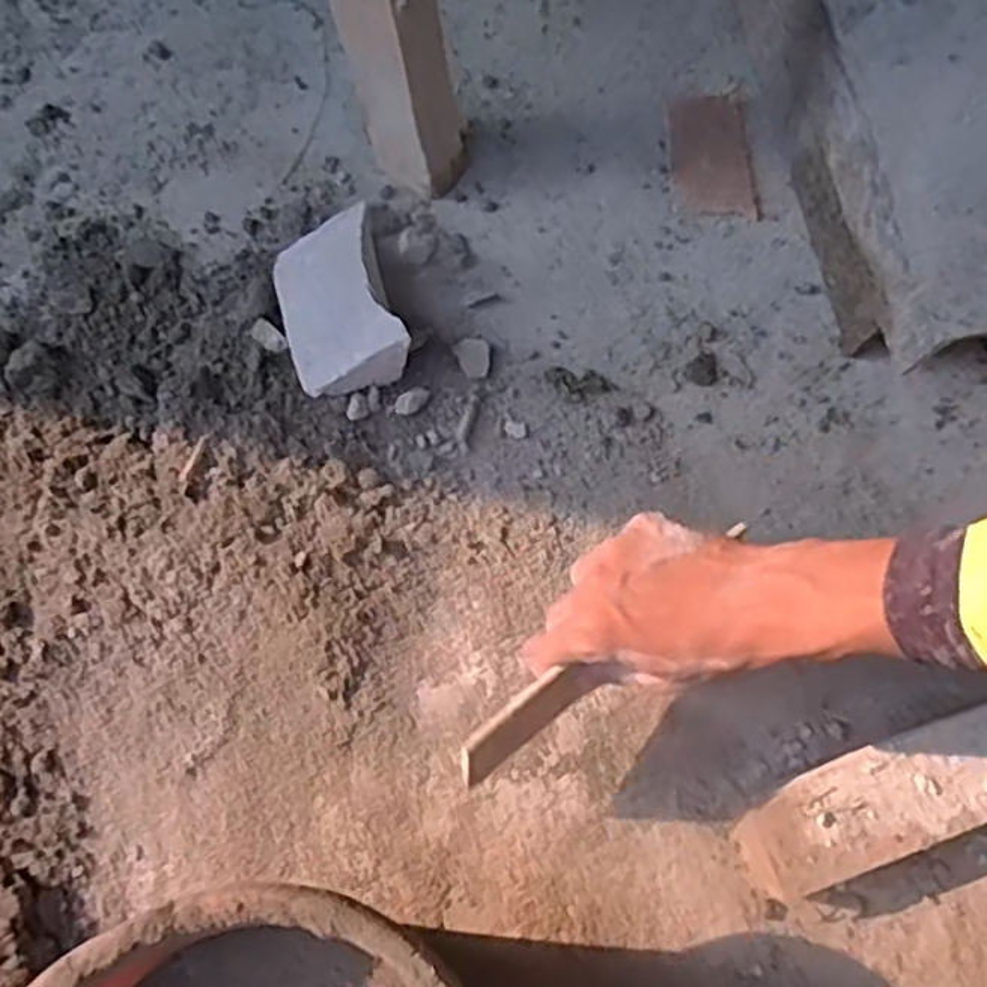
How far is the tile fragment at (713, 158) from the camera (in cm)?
68.0
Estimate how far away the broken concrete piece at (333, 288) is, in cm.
61.4
